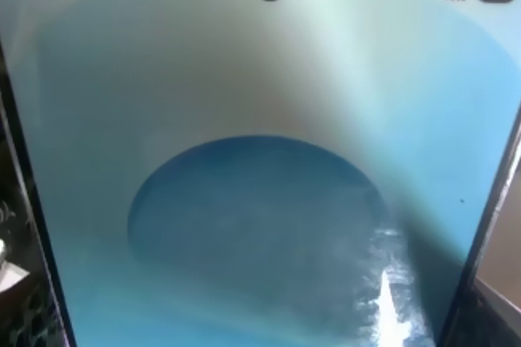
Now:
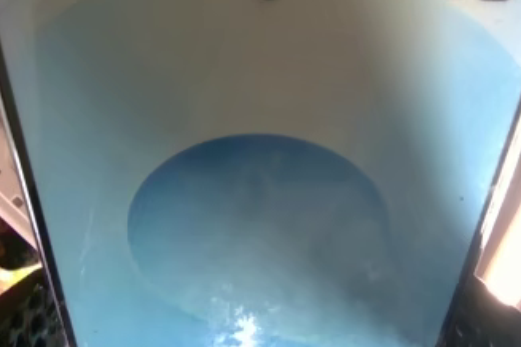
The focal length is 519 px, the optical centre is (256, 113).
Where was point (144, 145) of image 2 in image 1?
moved
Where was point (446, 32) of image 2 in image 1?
moved
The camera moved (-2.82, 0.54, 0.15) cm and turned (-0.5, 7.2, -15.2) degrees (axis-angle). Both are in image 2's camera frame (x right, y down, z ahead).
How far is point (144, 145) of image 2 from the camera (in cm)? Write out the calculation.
In image 1: it moved, so can't triangulate
Depth by eye ≈ 7.8 cm
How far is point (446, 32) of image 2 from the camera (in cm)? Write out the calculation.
In image 1: it moved, so can't triangulate
Depth by eye ≈ 6.9 cm
